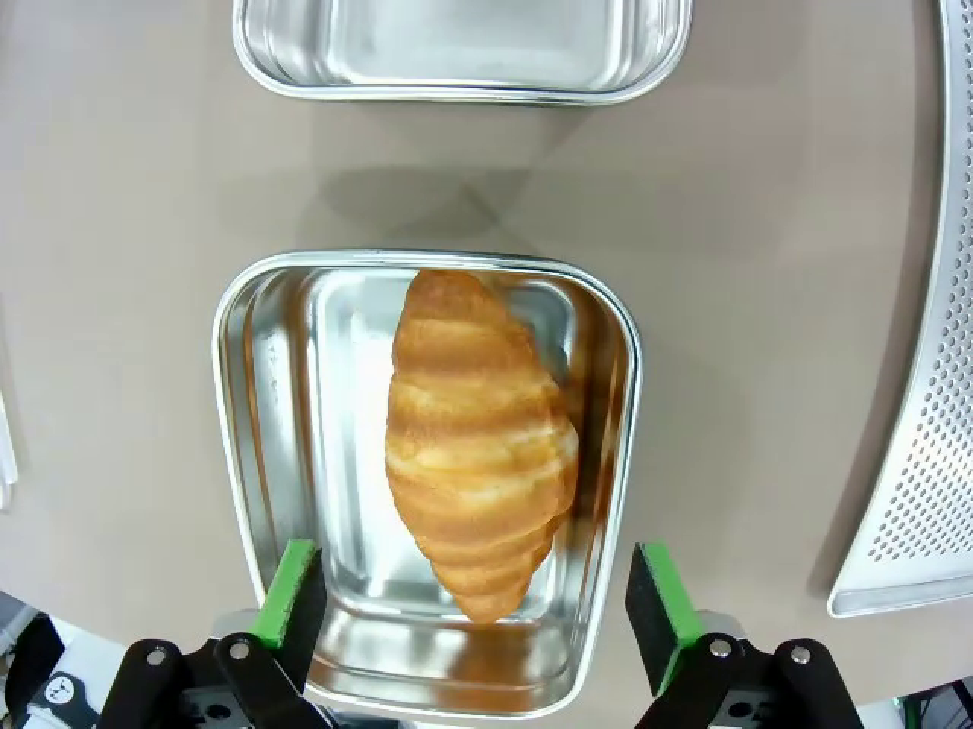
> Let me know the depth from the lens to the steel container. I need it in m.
0.166 meters
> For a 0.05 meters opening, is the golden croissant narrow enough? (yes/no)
no
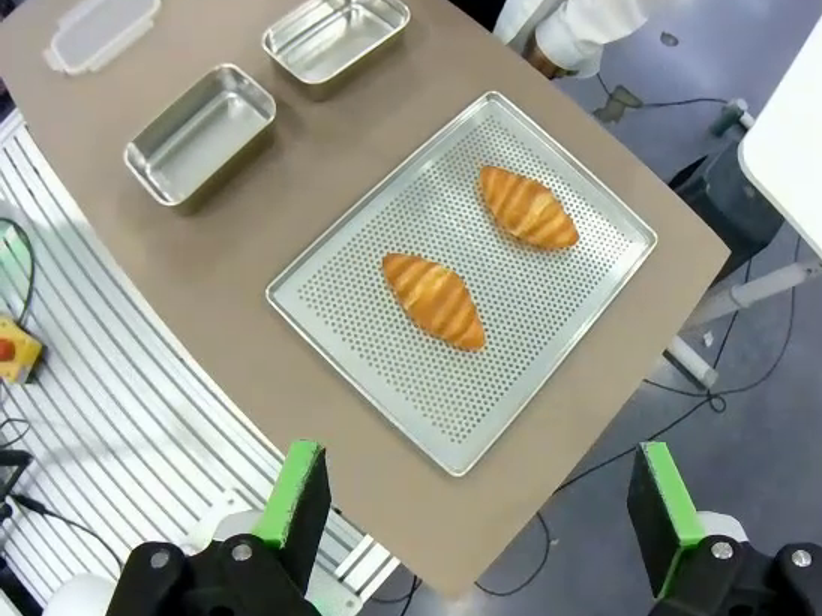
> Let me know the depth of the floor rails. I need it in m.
0.646 meters
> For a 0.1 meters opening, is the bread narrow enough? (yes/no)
yes
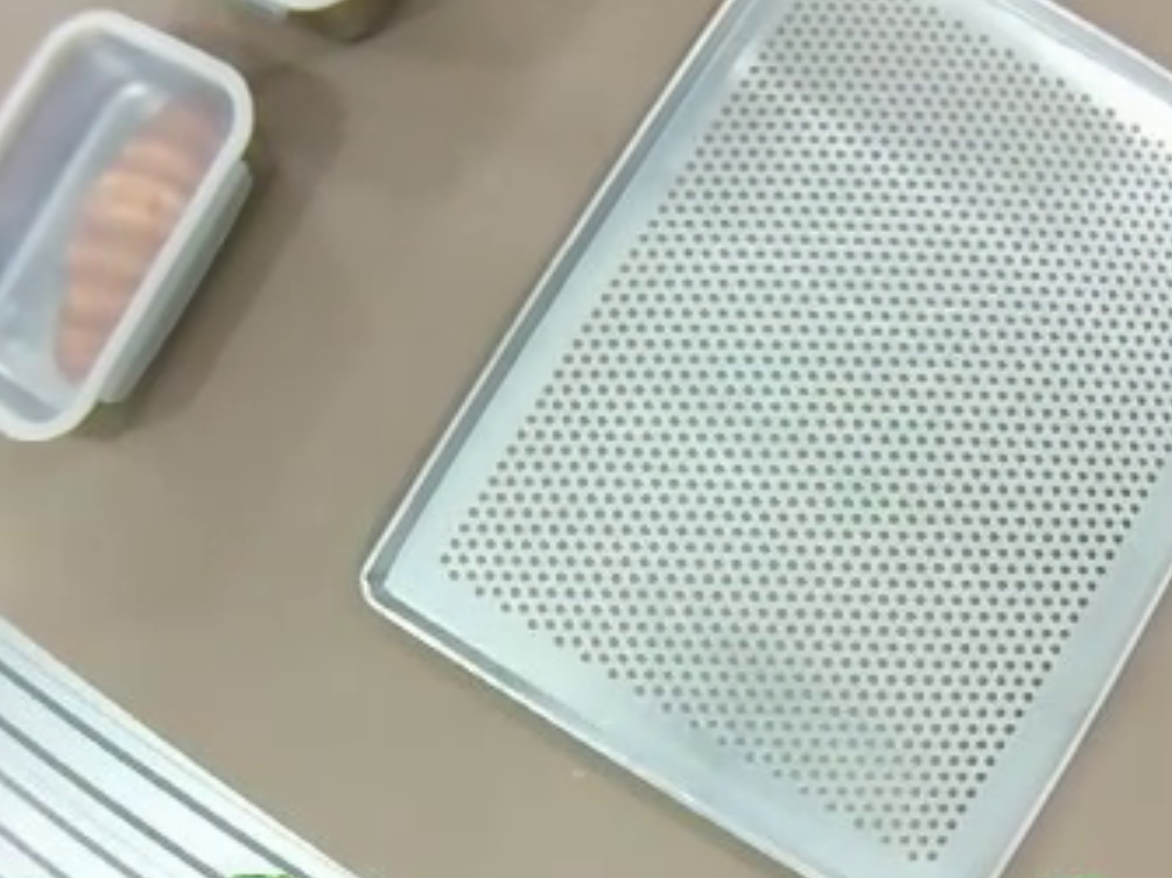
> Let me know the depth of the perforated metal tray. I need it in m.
0.553 meters
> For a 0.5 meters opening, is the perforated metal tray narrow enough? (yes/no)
yes
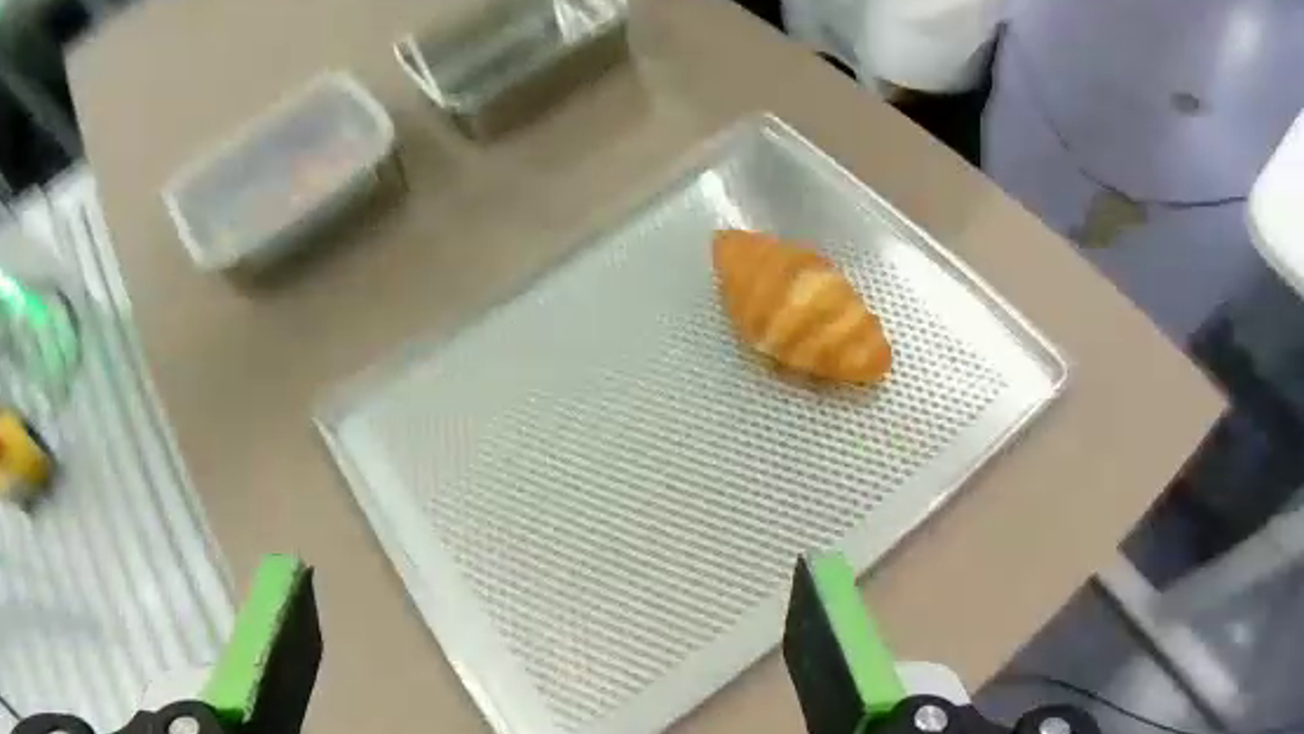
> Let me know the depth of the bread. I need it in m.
0.494 meters
